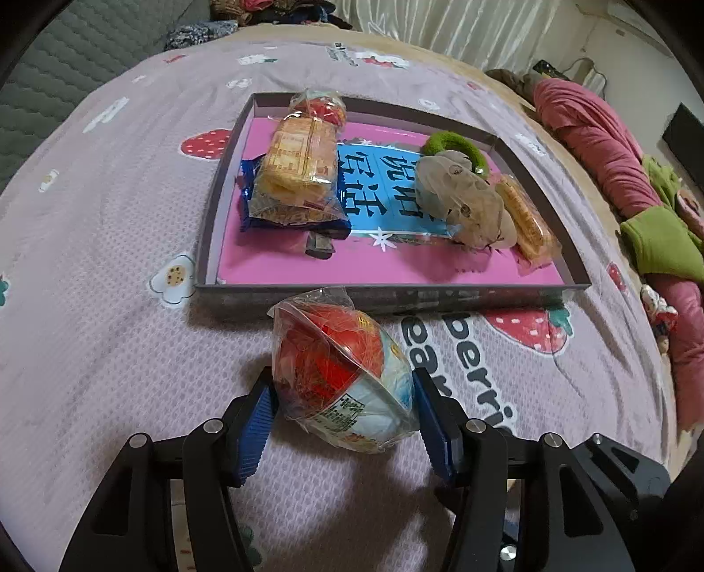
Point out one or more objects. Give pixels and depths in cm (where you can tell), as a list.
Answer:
- wrapped red-and-white snack ball [343,375]: 8.5 cm
- shallow tray [396,292]: 13.6 cm
- green ring [453,143]
- wafer pack [524,222]: 20.2 cm
- beige pouch [463,202]: 15.5 cm
- bed [109,352]

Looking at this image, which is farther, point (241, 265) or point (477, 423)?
point (241, 265)

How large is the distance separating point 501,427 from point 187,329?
187 mm

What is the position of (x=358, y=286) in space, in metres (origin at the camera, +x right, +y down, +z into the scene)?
(0.003, 0.000, 0.126)

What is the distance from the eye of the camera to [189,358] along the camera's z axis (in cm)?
11.8

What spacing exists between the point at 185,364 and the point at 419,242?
0.544 ft

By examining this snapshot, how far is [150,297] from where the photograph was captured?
125mm

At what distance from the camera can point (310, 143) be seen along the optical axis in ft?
0.48

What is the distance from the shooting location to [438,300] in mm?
151

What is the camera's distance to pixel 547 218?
0.764 feet

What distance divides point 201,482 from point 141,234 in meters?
0.17

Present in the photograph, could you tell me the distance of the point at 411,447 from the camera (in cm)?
11.7

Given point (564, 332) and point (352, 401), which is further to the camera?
point (564, 332)

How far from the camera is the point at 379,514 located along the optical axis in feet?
0.31

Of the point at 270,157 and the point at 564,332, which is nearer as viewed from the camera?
the point at 270,157

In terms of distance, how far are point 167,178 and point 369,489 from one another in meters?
0.25

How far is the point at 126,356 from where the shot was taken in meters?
0.10

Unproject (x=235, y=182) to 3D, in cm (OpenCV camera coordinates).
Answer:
(-8.5, -7.7, 17.8)
